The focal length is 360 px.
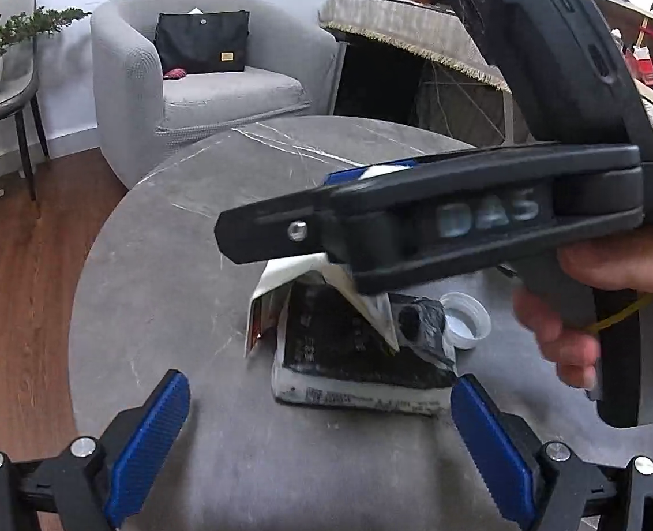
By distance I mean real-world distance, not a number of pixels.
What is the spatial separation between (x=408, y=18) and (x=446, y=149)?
3.276ft

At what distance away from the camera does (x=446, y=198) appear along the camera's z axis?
69 millimetres

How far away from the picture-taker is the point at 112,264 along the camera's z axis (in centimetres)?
16.3

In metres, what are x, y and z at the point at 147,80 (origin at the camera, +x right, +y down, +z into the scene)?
(-0.408, -0.431, 0.661)

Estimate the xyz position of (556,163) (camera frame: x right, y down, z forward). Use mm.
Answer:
(47, -21, 60)

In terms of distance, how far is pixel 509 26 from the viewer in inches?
3.04

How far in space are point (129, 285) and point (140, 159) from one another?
0.817m

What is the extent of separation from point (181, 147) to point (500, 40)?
910 mm

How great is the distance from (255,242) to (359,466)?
0.290ft

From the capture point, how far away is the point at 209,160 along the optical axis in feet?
0.843

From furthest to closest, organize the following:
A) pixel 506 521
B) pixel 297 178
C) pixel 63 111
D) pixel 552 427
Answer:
1. pixel 63 111
2. pixel 297 178
3. pixel 552 427
4. pixel 506 521

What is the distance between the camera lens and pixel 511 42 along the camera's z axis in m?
0.083

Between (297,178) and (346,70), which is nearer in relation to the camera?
(297,178)

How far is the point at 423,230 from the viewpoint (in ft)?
0.233

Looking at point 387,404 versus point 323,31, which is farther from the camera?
point 323,31

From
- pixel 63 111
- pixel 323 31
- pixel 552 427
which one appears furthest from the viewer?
pixel 63 111

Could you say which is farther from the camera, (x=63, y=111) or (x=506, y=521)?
(x=63, y=111)

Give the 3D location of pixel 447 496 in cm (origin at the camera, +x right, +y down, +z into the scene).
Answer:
(4.7, 8.8, 11.0)

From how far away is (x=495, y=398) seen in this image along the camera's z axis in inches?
5.75

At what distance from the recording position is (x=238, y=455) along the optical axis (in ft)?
0.365

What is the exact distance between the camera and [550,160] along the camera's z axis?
60 mm

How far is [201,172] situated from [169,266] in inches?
3.88

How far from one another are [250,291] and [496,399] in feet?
0.427
